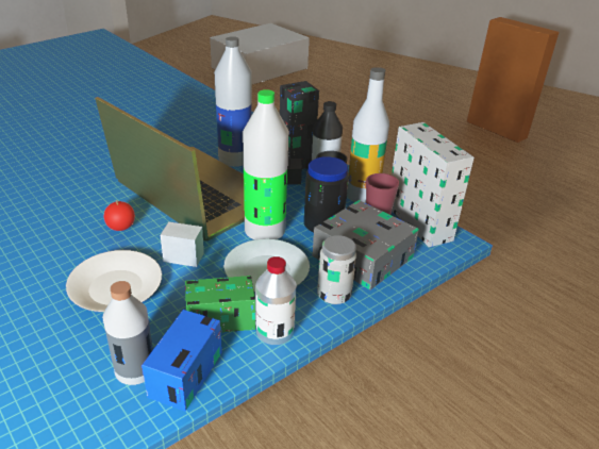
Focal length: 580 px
**Question:** the depth at the jar at (336, 269)? (in cm) Digits only.
**Answer:** 102.7

**Question:** Judging from the image, how far is the box at (299, 118) from the jar at (336, 269)? (in cm) Digits only.
**Answer:** 50.0

**Question:** closer one? the surface at (271, 137) / the box at (299, 118)
**Answer:** surface at (271, 137)

**Question:** Verify: the surface at (121, 162) has smaller depth from the camera than the bottle at (276, 303).
**Answer:** no

**Question:** Straight-line distance, the bottle at (276, 303) to the surface at (561, 333)? (in cm) Digits only.
**Answer:** 164.5

**Question:** Find out if the surface at (165, 201) is farther than 60 centimetres from the camera
**Answer:** yes

**Question:** Do you think the surface at (561, 333) or the surface at (258, 188) is closer to the camera?
**Answer:** surface at (258, 188)

